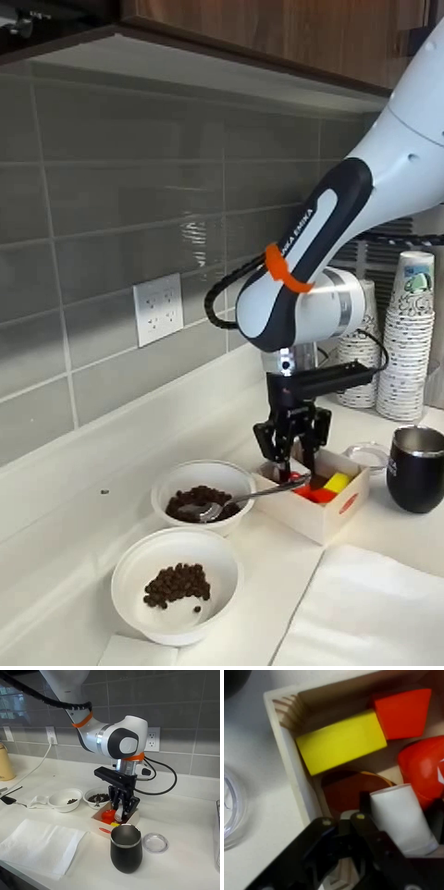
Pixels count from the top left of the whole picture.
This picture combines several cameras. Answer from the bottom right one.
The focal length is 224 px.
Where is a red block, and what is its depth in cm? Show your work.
Position in the image: (403, 714)
Edge pixels: (377, 718), (427, 711)
Size in pixels = sqrt((427 - 377)**2 + (718 - 711)**2) = 50 px
Physical size ~ 3.8 cm
Distance = focal length * physical size / size in pixels = 224 * 3.8 / 50 = 17.0 cm
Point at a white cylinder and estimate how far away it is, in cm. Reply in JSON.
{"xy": [400, 817], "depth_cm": 14.5}
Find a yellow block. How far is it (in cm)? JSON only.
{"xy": [342, 741], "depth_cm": 16.1}
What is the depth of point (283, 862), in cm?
9.0
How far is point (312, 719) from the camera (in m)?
0.186
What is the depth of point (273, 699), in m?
0.132
